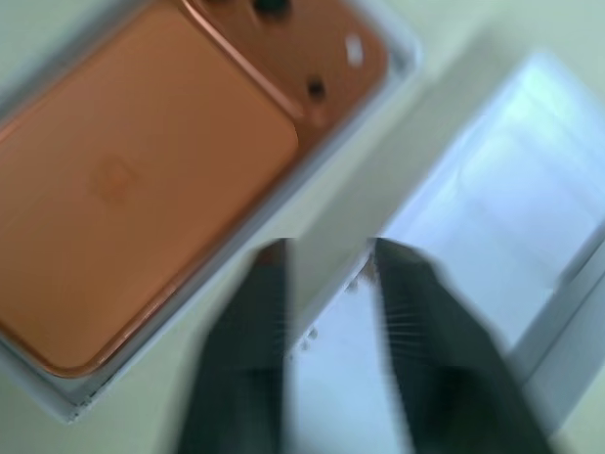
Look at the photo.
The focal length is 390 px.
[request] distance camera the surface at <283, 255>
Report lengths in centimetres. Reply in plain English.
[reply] The estimated depth of the surface at <283, 255> from the camera is 8.8 cm.
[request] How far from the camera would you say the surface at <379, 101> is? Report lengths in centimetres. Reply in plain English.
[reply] Along the camera's viewing axis, the surface at <379, 101> is 17.7 cm out.
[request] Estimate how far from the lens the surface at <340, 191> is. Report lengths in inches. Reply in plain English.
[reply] Along the camera's viewing axis, the surface at <340, 191> is 6.9 in out.
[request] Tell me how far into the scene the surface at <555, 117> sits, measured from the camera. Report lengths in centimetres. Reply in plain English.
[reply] Seen from the camera, the surface at <555, 117> lies at a depth of 18.3 cm.
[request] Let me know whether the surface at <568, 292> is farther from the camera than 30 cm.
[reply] No
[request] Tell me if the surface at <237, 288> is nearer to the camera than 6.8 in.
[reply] Yes
